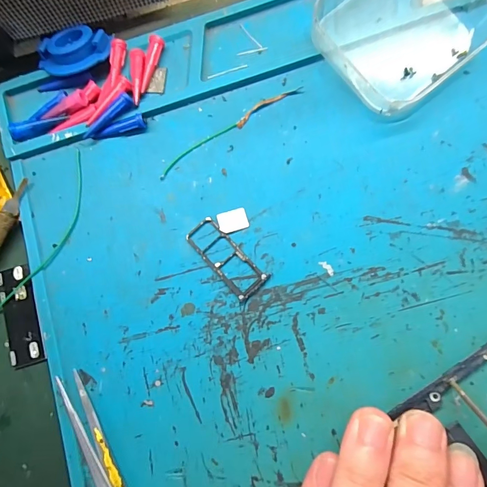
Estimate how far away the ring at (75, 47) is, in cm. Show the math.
Opposite edges: (40, 60), (111, 41)
Physical size ≈ 3.5 cm
Size in the image = √((111 − 40)² + (60 − 41)²) = 73 px
Focal length ≈ 360 px
Depth = focal length × physical size / size in the image = 360 × 3.5 / 73 = 17.3 cm
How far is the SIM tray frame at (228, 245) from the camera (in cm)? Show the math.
Opposite edges: (194, 227), (258, 290)
Physical size ≈ 3.9 cm
Size in the image = √((258 − 194)² + (290 − 227)²) = 90 px
Depth = focal length × physical size / size in the image = 360 × 3.9 / 90 = 15.6 cm
